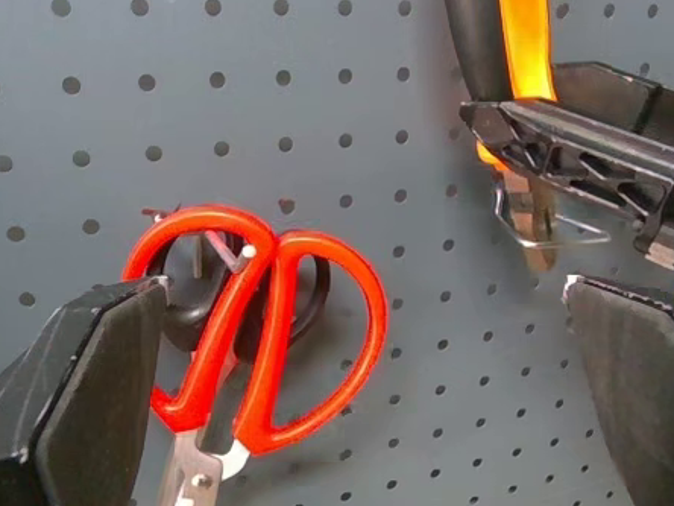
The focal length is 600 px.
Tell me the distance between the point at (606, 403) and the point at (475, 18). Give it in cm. I get 14 centimeters.
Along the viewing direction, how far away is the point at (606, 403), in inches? The depth is 4 inches.
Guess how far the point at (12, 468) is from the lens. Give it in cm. Its depth is about 6 centimeters.
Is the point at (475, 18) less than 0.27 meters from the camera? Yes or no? Yes
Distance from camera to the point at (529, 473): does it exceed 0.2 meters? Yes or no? Yes
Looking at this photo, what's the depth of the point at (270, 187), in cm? The depth is 23 centimeters.
